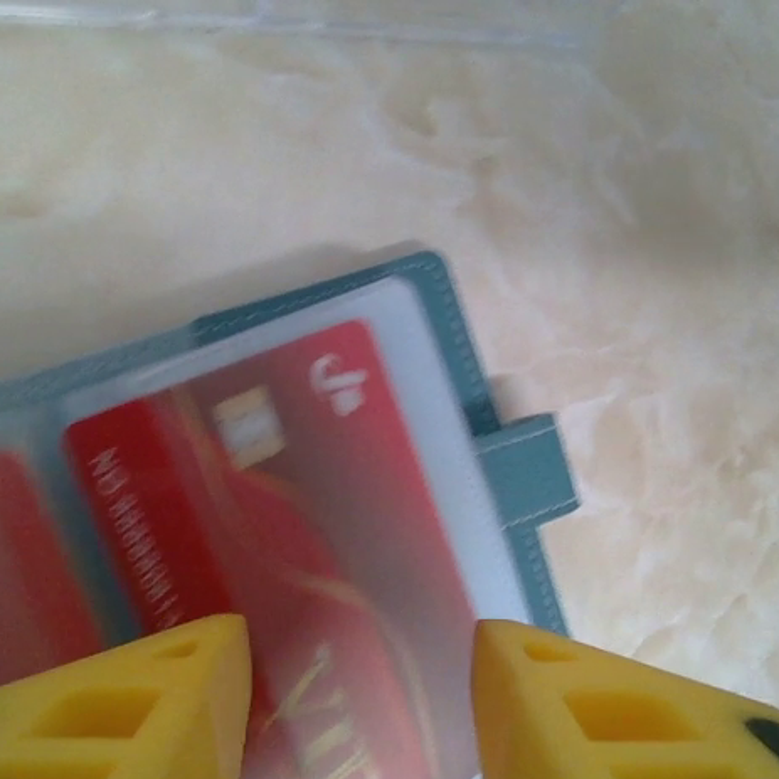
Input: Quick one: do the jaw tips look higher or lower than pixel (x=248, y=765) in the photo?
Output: higher
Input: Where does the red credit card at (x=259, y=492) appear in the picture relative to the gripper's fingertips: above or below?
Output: above
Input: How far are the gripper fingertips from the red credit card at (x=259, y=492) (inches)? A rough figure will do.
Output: 1 inch
